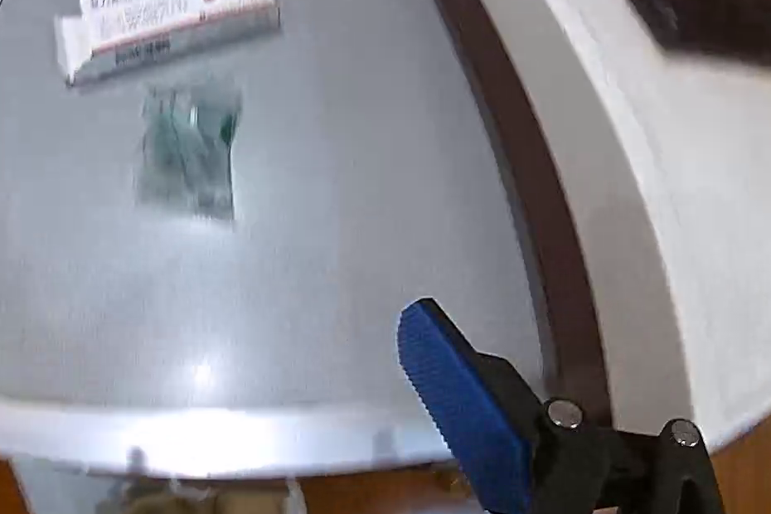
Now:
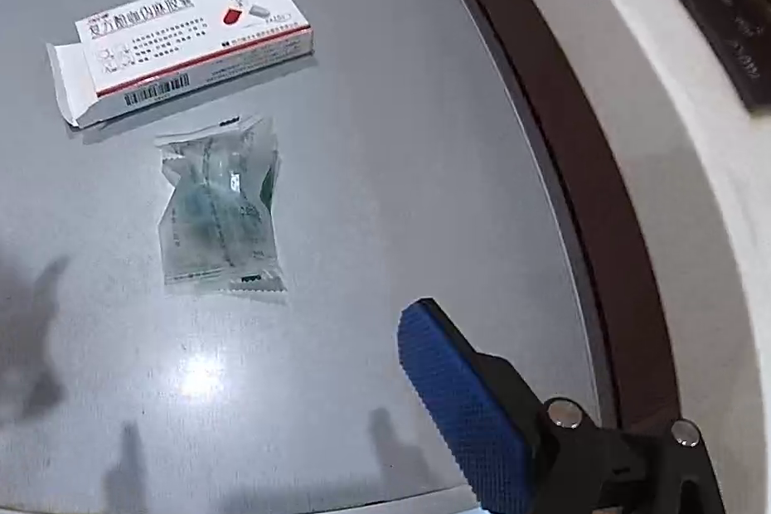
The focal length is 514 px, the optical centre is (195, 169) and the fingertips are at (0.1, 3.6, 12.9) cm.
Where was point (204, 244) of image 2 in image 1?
[168, 172]
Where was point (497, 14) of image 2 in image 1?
[454, 7]
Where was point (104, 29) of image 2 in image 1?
[102, 3]
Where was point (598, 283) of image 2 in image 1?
[535, 234]
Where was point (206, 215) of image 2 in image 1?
[170, 145]
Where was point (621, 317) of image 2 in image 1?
[555, 268]
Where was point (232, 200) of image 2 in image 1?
[192, 131]
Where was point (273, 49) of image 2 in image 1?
[245, 21]
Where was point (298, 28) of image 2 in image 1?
[267, 4]
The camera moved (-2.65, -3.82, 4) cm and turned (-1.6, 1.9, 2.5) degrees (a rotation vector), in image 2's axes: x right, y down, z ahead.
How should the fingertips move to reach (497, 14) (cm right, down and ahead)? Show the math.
In image 1: (454, 7)
Lens distortion: too large to triangulate
Estimated depth ≈ 25.8 cm
Right of the camera ≈ 18.0 cm
Down from the camera ≈ -9.3 cm
Offset = (right, down, depth) - fingertips = (18.0, -9.3, 25.8) - (0.1, 3.6, 12.9) = (17.9, -12.9, 12.9) cm
Between the fingers? no
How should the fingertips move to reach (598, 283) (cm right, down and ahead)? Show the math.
In image 1: (535, 234)
Lens distortion: too large to triangulate
Estimated depth ≈ 18.3 cm
Right of the camera ≈ 19.1 cm
Down from the camera ≈ 5.4 cm
Offset = (right, down, depth) - fingertips = (19.1, 5.4, 18.3) - (0.1, 3.6, 12.9) = (19.0, 1.8, 5.4) cm
Between the fingers? no
